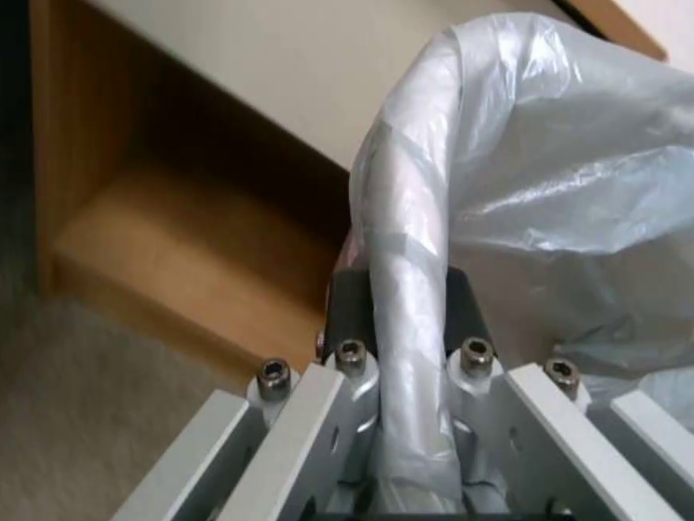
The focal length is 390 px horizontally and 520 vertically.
<question>What's the depth to the spot at (240, 343)?</question>
<answer>approx. 42.6 cm</answer>
<question>Could you estimate how far the spot at (116, 185) is from the camera?</question>
<answer>approx. 45.5 cm</answer>
<question>In this picture, how far from the camera is the spot at (77, 128)?</question>
<answer>approx. 35.6 cm</answer>
<question>Tell me which of the spot at (215, 323) and the spot at (297, 10) sits nearer to the lens.</question>
<answer>the spot at (297, 10)</answer>
<question>Is the spot at (295, 216) in front of the spot at (317, 32), as seen from the camera? Reply YES or NO.</question>
<answer>NO</answer>
<question>Straight-line distance, the spot at (240, 343) to the spot at (297, 10)?</question>
<answer>approx. 27.6 cm</answer>
<question>what's the real distance the spot at (215, 323) to the spot at (77, 128)</question>
<answer>approx. 19.1 cm</answer>
